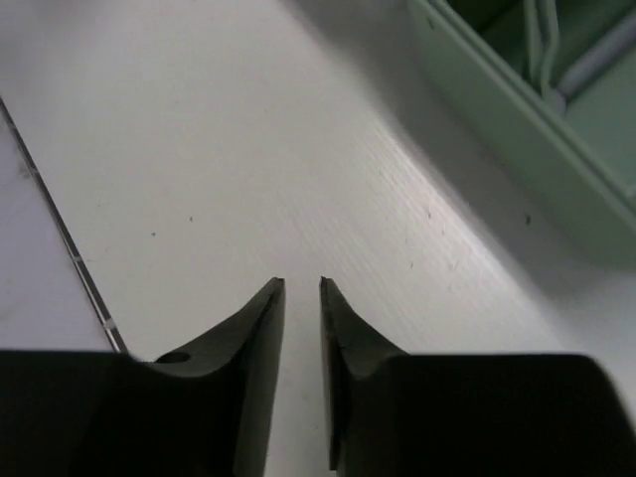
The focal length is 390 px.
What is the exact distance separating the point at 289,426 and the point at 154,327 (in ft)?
0.421

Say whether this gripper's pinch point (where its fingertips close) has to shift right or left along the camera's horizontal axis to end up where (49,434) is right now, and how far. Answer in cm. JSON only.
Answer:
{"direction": "left", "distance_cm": 1.7}

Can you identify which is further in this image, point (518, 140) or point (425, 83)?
point (425, 83)

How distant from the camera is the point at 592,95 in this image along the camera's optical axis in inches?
9.52

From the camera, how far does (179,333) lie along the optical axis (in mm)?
296

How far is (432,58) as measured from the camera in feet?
0.737

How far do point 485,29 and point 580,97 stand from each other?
74mm

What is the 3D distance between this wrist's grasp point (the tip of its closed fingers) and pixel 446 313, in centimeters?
14.0

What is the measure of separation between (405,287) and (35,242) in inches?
12.41

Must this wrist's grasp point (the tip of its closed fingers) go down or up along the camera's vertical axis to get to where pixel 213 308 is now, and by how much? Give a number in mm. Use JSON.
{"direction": "down", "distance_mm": 31}

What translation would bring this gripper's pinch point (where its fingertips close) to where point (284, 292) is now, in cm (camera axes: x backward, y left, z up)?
(-12.4, 1.7, -1.7)

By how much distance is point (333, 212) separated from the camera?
0.277 metres

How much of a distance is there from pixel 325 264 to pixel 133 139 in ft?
0.641

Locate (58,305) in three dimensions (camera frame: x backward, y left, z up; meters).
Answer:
(-0.323, 0.218, -0.051)

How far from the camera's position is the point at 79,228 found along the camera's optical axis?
327 mm

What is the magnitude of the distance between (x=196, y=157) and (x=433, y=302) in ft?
0.687

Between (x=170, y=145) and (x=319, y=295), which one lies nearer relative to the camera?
(x=319, y=295)

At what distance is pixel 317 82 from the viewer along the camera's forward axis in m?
0.290

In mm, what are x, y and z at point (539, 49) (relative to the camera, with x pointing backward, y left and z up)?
(-152, -87, 77)

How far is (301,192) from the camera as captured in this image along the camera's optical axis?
0.932 feet

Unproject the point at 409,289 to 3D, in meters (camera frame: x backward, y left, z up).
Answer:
(-0.260, -0.061, -0.030)

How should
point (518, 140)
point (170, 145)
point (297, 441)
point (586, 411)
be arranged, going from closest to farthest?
point (586, 411)
point (518, 140)
point (297, 441)
point (170, 145)

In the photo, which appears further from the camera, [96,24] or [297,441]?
[96,24]

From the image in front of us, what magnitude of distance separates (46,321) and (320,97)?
0.291m

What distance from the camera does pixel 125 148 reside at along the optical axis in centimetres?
32.4

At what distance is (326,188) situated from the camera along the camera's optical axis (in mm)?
280

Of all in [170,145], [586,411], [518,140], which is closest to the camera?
[586,411]
